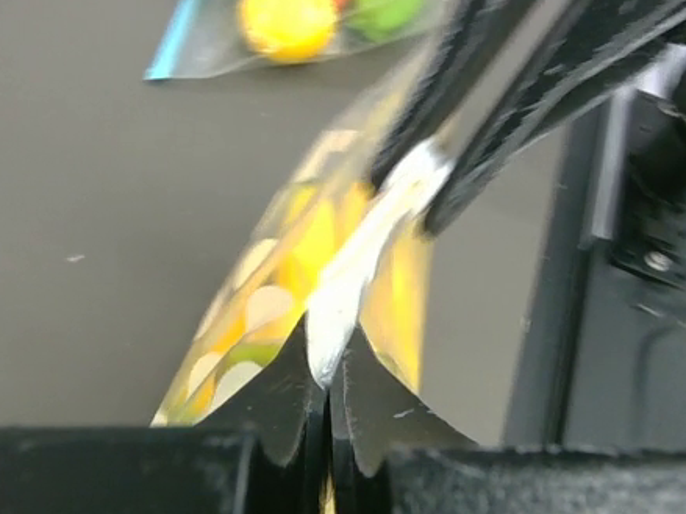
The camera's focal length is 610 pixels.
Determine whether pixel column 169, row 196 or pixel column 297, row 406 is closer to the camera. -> Pixel column 297, row 406.
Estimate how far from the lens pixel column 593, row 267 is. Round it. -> 47 cm.
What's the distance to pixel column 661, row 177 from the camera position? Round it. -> 49 cm.
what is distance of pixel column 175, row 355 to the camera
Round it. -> 38 cm.
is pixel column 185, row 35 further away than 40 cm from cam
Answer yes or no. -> Yes.
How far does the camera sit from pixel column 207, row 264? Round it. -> 41 cm.
